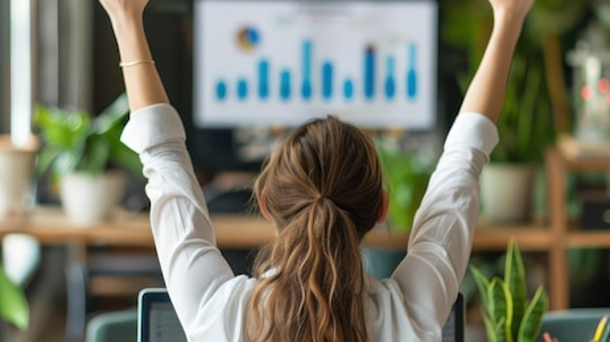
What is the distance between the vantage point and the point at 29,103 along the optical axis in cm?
612

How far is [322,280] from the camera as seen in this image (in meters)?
1.52

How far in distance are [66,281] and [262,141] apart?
259 cm

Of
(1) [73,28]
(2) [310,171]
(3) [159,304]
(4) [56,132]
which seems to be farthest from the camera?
(1) [73,28]

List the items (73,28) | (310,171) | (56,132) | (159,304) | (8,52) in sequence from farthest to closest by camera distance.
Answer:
(73,28)
(8,52)
(56,132)
(159,304)
(310,171)

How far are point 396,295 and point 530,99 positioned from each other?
10.2ft

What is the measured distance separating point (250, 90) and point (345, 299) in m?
2.68

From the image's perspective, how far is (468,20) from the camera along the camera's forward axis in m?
5.37

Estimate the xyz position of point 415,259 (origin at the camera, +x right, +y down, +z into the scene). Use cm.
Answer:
(13, 11, 156)

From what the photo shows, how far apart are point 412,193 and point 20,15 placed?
2.78m

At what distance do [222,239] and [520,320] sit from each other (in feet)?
5.94

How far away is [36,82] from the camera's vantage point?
618cm

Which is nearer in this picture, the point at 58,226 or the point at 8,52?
the point at 58,226

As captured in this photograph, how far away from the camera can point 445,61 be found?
5.85m

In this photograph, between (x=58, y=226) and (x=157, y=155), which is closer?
(x=157, y=155)

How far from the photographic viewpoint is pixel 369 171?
1553mm

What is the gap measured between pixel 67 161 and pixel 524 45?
229 cm

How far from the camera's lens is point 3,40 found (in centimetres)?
537

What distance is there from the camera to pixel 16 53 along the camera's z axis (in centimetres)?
591

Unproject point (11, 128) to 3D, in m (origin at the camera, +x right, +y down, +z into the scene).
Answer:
(-1.27, -0.18, 5.55)

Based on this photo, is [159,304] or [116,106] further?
[116,106]

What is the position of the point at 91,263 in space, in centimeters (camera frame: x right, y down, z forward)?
(-85, 37, 509)

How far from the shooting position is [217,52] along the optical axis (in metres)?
4.14
